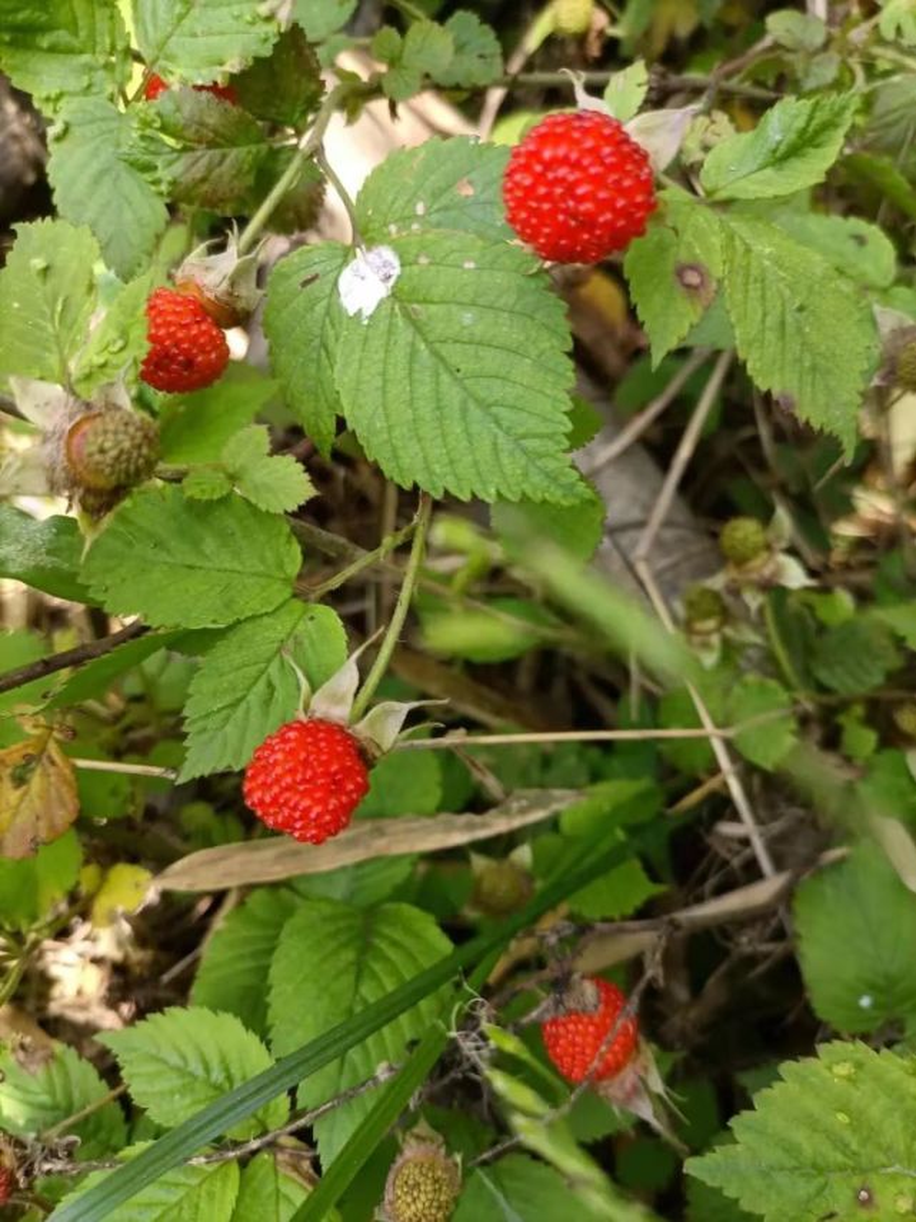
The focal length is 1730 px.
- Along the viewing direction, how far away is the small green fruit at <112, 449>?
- approximately 23.2 cm
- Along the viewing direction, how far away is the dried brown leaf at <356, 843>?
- approximately 29.5 cm
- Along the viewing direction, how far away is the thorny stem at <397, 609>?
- approximately 24.9 cm
